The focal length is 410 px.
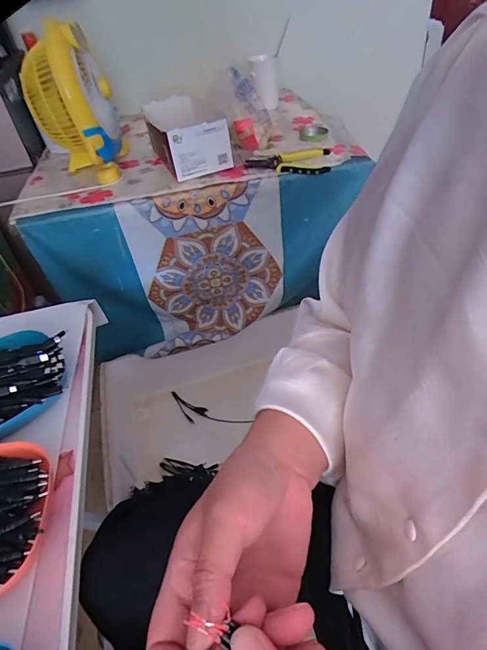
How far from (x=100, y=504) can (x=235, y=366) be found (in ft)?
1.514

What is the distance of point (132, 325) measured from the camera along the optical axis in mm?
1010

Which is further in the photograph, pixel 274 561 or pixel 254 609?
pixel 274 561

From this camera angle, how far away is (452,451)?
0.210 metres

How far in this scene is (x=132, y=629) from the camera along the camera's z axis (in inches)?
15.58

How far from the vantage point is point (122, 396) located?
1.018 meters

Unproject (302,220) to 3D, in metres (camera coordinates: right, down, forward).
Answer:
(0.128, -0.227, 0.896)

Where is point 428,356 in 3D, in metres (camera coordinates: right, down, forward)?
(0.101, 0.017, 0.225)

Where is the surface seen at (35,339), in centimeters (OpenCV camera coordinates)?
(-25.9, 1.8, 51.1)

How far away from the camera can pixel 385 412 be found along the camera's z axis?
25.1 centimetres

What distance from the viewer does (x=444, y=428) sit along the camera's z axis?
216mm

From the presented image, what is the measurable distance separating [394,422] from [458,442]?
1.62 inches

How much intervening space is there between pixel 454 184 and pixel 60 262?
763mm

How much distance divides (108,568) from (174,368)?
2.227 feet

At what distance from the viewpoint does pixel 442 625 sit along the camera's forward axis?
203mm

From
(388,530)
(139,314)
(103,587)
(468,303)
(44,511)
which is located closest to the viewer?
(468,303)

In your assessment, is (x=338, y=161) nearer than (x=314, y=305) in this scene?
No

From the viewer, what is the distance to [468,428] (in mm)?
205

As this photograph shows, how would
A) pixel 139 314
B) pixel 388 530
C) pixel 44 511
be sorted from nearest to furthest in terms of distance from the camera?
pixel 388 530
pixel 44 511
pixel 139 314

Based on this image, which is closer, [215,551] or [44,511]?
[215,551]

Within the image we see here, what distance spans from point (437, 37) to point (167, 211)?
1.094m

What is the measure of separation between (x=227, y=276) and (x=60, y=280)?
356 millimetres

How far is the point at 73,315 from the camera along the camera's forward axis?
59.0 centimetres
